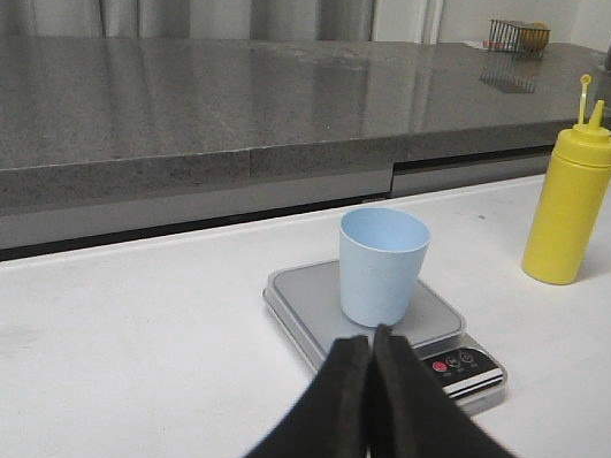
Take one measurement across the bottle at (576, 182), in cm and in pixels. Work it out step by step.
Real span ≈ 6.2 cm
Endpoints: (546, 172), (606, 192)
Span in pixels = √((606 − 546)² + (192 − 172)²) = 63 px
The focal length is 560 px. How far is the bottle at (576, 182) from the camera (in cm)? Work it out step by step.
Distance = focal length × real span / span in pixels = 560 × 6.2 / 63 = 55.1 cm
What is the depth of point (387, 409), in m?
0.096
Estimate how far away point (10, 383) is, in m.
0.421
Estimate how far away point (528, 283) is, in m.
0.633
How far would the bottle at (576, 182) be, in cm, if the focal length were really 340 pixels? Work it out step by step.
Distance = focal length × real span / span in pixels = 340 × 6.2 / 63 = 33.5 cm
